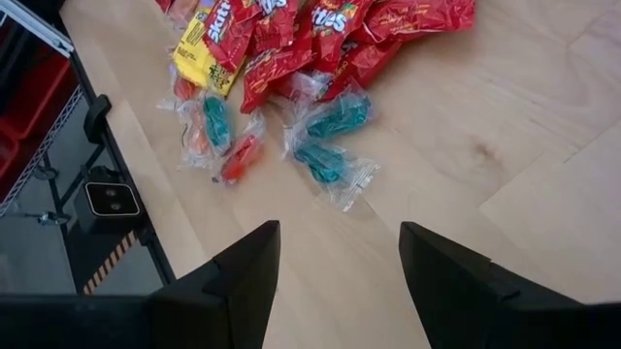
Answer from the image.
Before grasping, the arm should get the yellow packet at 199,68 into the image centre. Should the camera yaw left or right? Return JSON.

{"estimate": "left"}

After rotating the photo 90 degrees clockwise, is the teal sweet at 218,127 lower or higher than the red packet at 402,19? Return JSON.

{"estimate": "higher"}

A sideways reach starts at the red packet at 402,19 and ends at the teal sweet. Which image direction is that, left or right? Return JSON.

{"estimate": "left"}

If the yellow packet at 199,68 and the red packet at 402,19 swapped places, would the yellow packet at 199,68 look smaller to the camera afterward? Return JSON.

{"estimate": "no"}

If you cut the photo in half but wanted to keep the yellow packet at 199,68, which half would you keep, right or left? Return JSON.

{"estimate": "left"}

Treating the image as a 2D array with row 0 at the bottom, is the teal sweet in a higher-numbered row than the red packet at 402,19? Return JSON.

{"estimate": "no"}

